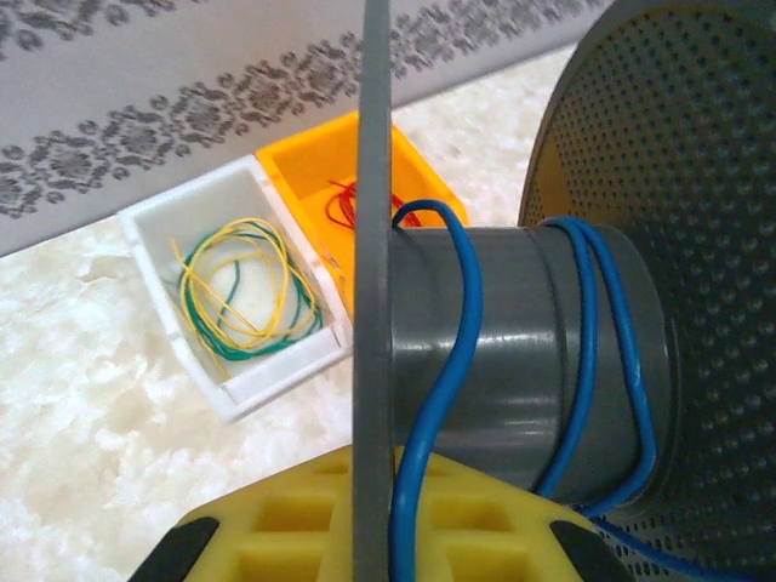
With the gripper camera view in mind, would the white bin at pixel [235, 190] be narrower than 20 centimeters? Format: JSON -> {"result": true}
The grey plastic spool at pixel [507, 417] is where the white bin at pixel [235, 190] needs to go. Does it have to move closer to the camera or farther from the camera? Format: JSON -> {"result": "closer"}
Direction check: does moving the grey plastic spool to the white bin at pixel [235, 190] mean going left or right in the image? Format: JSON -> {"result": "left"}
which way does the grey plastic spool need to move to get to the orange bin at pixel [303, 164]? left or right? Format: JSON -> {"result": "left"}
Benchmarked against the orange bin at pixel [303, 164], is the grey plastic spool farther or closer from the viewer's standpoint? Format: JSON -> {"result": "closer"}
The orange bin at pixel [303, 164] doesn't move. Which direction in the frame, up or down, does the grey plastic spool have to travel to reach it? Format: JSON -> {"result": "up"}
